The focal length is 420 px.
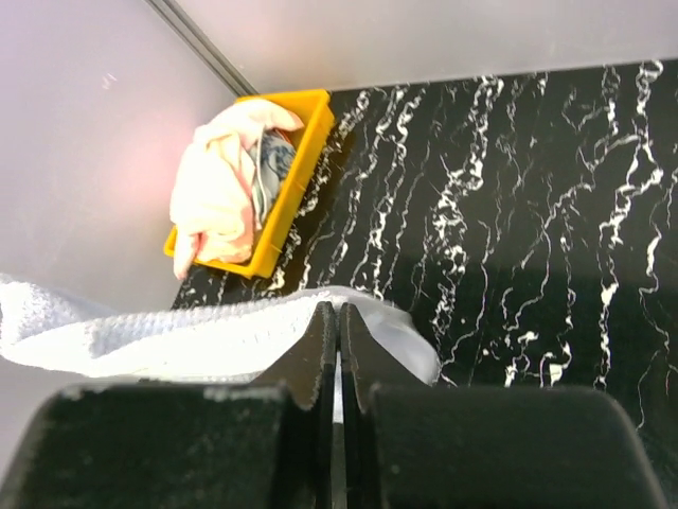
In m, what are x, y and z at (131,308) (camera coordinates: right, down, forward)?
(-0.410, 0.095, 0.799)

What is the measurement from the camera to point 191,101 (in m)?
0.839

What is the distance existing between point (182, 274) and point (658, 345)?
2.307ft

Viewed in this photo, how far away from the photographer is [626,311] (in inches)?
18.13

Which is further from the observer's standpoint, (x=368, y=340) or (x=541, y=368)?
(x=541, y=368)

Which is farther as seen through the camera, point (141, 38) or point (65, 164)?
point (141, 38)

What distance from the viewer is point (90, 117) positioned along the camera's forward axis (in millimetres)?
687

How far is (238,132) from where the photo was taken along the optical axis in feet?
2.391

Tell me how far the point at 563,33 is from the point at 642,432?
51.1cm

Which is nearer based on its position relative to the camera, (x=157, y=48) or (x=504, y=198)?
(x=504, y=198)

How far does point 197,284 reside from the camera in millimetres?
809

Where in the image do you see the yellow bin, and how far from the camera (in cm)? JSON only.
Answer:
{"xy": [286, 186], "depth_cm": 71.0}

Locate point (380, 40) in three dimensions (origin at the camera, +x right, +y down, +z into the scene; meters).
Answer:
(0.063, -0.363, 0.687)

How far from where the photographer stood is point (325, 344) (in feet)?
0.337

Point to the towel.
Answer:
(191, 334)

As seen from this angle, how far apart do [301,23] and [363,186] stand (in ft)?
0.980

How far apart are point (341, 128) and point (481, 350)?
489 mm

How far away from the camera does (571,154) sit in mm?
562

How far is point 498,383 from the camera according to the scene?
49.3cm
